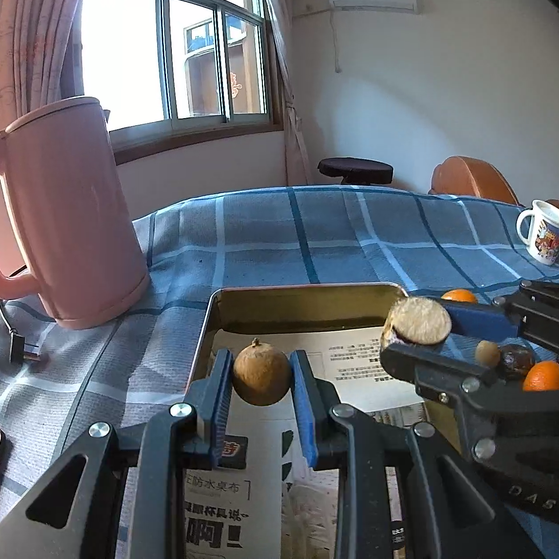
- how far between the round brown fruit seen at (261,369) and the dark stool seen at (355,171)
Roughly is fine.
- 2070 millimeters
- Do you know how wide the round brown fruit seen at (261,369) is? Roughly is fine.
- 24 millimeters
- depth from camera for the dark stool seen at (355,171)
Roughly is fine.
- 1816 millimeters
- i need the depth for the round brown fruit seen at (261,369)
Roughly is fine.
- 101 millimeters
